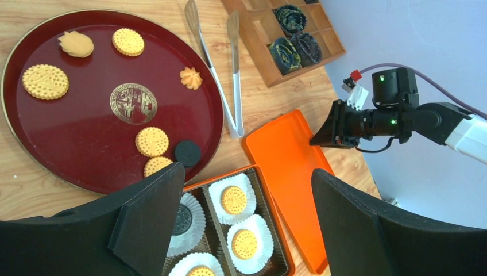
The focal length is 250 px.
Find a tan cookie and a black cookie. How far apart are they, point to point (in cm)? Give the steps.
Tan cookie: at (151, 139), depth: about 38.2 cm
Black cookie: at (186, 150), depth: about 40.9 cm
Offset across the image: about 5.2 cm
Depth offset = 40.9 - 38.2 = 2.7 cm
Total distance = sqrt(offset across the image^2 + depth offset^2) = sqrt(5.2^2 + 2.7^2) = 5.9 cm
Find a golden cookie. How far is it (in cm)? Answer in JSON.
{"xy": [45, 79], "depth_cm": 32.3}
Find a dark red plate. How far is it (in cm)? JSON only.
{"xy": [75, 130], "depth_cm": 33.7}
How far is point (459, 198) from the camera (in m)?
0.668
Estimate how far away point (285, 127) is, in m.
0.584
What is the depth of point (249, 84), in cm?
55.7
